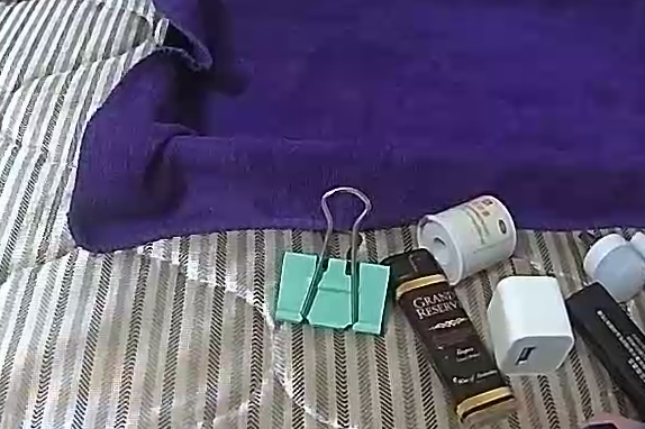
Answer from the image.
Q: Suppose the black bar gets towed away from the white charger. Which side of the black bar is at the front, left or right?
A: Right
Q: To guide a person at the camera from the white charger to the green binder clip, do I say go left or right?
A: Left
